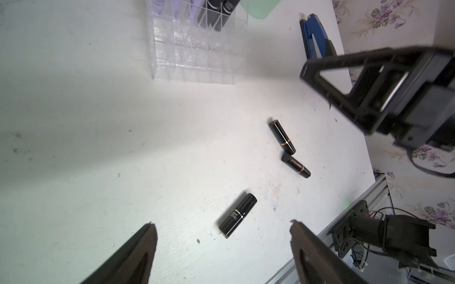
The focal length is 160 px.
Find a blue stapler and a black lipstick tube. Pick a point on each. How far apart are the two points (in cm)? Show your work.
Blue stapler: at (320, 48), depth ~ 42.4 cm
Black lipstick tube: at (234, 219), depth ~ 25.2 cm
Gap in the image plane ~ 42.0 cm
Depth gap = 42.4 - 25.2 = 17.2 cm
Total distance = sqrt(gap in the image plane**2 + depth gap**2) = sqrt(42.0**2 + 17.2**2) = 45.4 cm
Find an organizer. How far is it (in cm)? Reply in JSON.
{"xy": [207, 60], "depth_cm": 28.3}
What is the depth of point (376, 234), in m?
0.38
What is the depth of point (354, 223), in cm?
42.3
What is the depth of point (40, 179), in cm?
16.7
